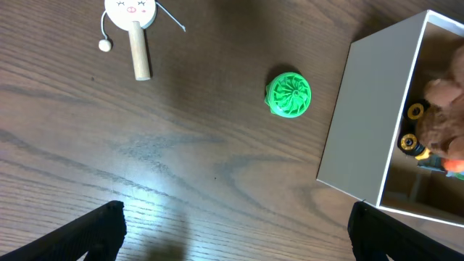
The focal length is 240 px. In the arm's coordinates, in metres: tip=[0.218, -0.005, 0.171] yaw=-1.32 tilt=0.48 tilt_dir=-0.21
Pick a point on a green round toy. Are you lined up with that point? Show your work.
Green round toy: at (287, 100)
Where the gripper would land: (197, 155)
Offset right in the image ≈ 0.098 m
Offset up in the image ≈ 0.064 m
Image right, in the arm's axes = (cos(yaw), sin(yaw)) = (cos(-1.32), sin(-1.32)) = (0.248, -0.969)
Image up, in the arm's axes = (-sin(yaw), cos(yaw)) = (0.969, 0.248)
Move = offset right · image right + offset up · image up = 0.098 · (0.248, -0.969) + 0.064 · (0.969, 0.248) = (0.086, -0.079) m
Goal = tip + move = (0.218, -0.005) + (0.086, -0.079) = (0.304, -0.084) m
Length of the move = √(0.086² + (-0.079)²) = 0.117 m
Lined up (within 0.02 m)? 0.117 ≥ 0.02, so no
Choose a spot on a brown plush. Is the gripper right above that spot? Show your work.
Brown plush: at (440, 125)
Where the gripper would land: (197, 155)
Offset right in the image ≈ 0.244 m
Offset up in the image ≈ 0.038 m
Image right, in the arm's axes = (cos(yaw), sin(yaw)) = (cos(-1.32), sin(-1.32)) = (0.248, -0.969)
Image up, in the arm's axes = (-sin(yaw), cos(yaw)) = (0.969, 0.248)
Move = offset right · image right + offset up · image up = 0.244 · (0.248, -0.969) + 0.038 · (0.969, 0.248) = (0.097, -0.227) m
Goal = tip + move = (0.218, -0.005) + (0.097, -0.227) = (0.315, -0.232) m
Length of the move = √(0.097² + (-0.227)²) = 0.247 m
Lined up (within 0.02 m)? 0.247 ≥ 0.02, so no
